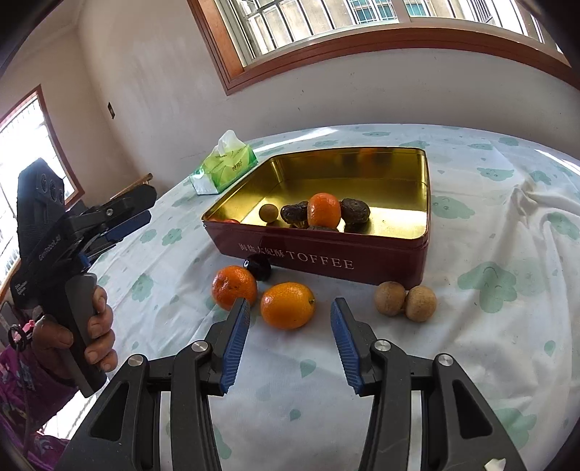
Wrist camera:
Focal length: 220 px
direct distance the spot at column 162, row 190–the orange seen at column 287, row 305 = 228.4 cm
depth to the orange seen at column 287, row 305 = 15.2 cm
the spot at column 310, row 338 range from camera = 15.3 cm
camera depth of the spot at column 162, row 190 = 194.6 cm
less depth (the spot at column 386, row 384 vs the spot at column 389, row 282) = the spot at column 386, row 384
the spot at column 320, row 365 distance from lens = 13.5 cm
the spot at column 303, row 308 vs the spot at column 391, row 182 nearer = the spot at column 303, row 308
